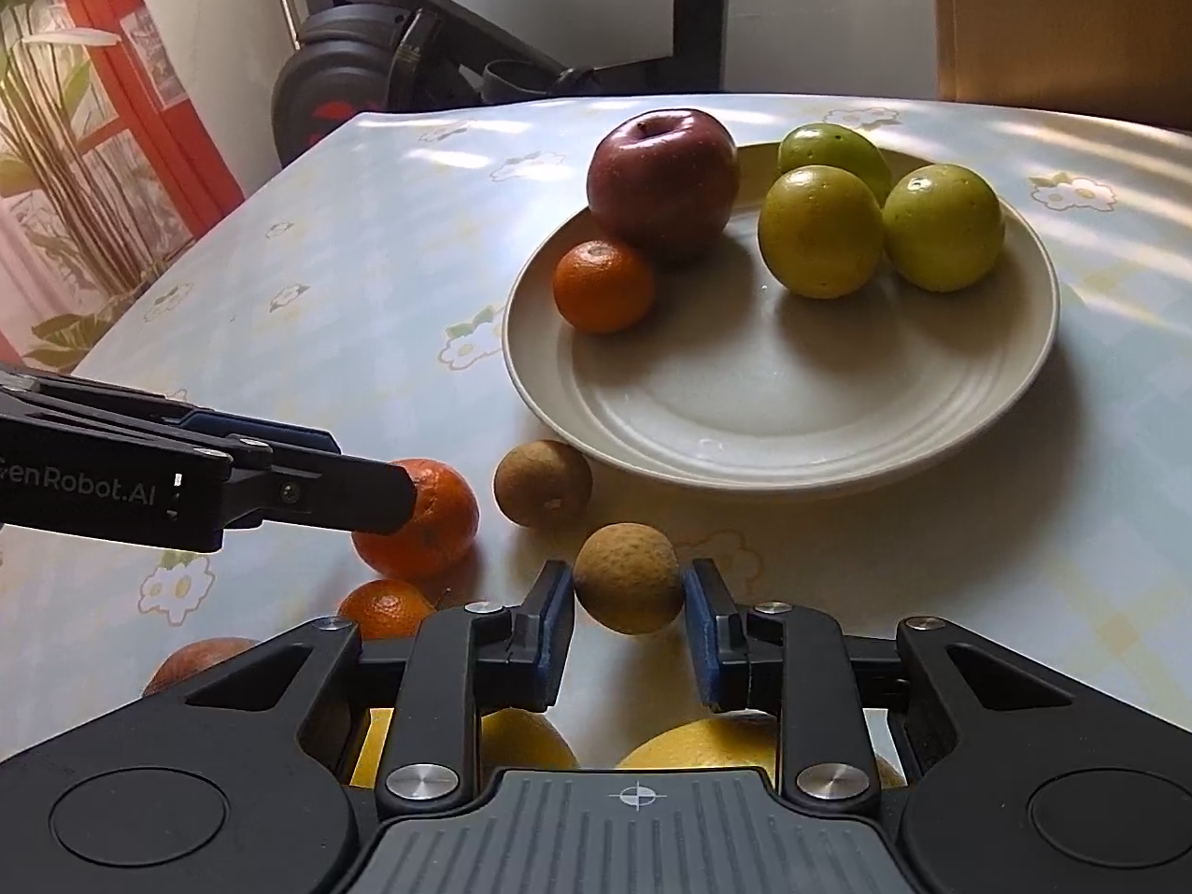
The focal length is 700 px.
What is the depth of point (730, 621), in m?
0.106
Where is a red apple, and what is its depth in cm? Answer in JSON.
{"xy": [663, 176], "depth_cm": 24.8}
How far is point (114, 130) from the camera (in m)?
0.629
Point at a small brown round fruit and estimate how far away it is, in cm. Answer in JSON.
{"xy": [545, 479], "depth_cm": 20.1}
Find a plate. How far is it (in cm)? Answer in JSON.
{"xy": [746, 387], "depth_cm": 23.2}
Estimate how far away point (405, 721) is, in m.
0.068
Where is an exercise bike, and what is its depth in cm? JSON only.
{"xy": [383, 41], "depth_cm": 85.9}
